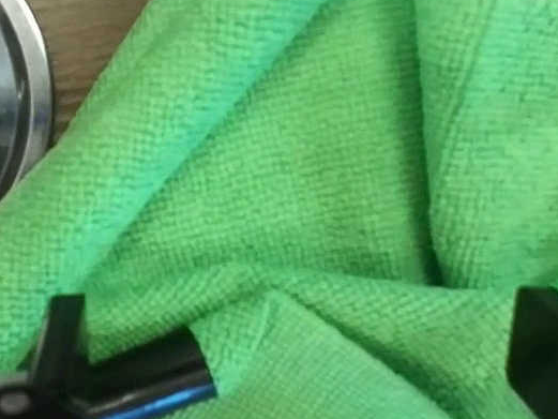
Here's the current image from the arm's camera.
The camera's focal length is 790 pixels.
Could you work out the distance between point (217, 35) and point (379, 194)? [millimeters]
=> About 52 millimeters
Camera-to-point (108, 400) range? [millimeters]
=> About 152 millimeters
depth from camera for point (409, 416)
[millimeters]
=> About 167 millimeters
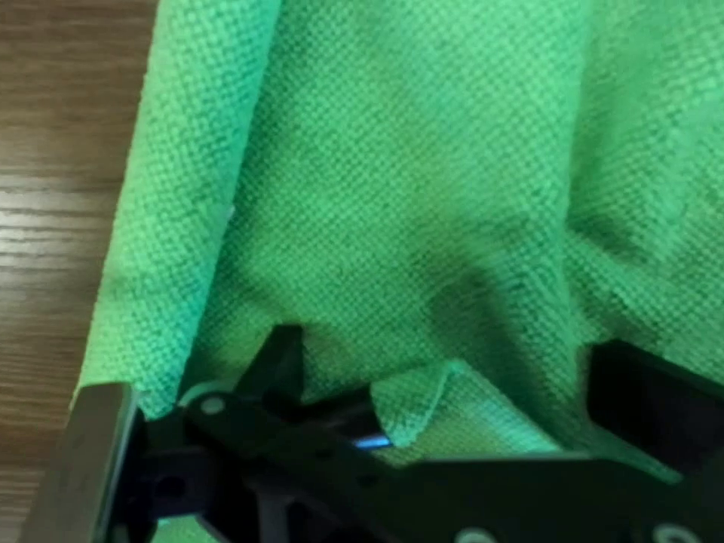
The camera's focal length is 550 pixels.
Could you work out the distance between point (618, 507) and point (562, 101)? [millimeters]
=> About 86 millimeters
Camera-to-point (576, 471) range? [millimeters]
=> About 93 millimeters
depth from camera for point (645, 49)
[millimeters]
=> About 123 millimeters
